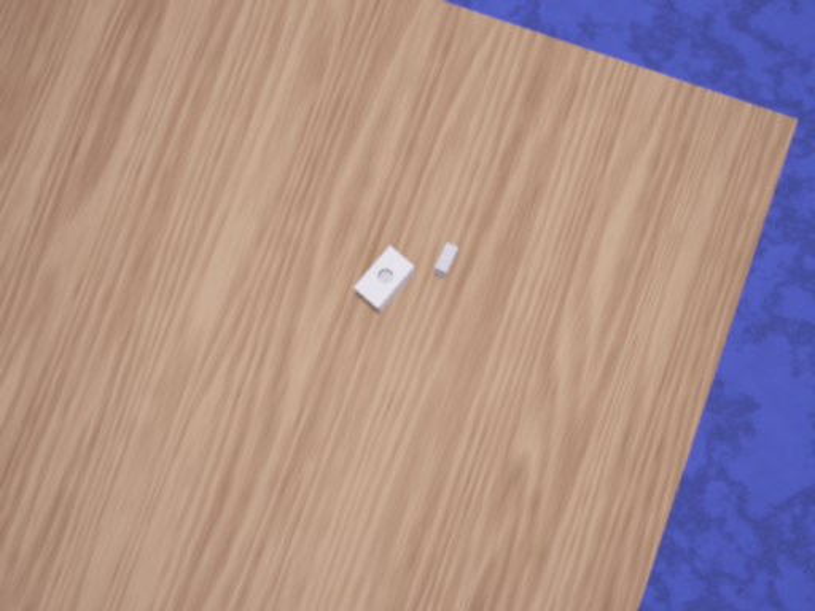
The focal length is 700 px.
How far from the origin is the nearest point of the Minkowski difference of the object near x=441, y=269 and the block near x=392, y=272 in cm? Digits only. 2.4
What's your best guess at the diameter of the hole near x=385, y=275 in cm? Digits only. 1.8
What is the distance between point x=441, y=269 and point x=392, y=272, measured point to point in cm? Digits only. 5.9
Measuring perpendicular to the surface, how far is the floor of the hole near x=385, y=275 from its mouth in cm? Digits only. 2.7
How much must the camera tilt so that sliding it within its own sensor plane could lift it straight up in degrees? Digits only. 85
